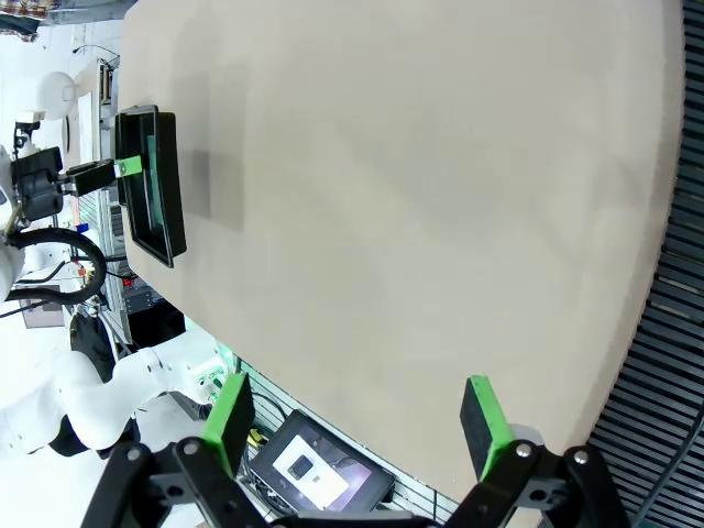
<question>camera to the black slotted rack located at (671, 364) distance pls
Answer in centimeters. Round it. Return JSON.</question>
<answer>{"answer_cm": 17}</answer>
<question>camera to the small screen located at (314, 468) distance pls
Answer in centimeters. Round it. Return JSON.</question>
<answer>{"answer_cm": 63}</answer>
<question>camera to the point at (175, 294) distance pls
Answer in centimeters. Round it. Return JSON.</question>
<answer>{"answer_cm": 66}</answer>
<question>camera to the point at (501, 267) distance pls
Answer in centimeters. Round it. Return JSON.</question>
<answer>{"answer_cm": 26}</answer>
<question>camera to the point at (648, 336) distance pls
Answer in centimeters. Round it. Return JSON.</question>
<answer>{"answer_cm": 18}</answer>
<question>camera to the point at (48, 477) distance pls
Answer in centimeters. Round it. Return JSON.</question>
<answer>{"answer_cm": 201}</answer>
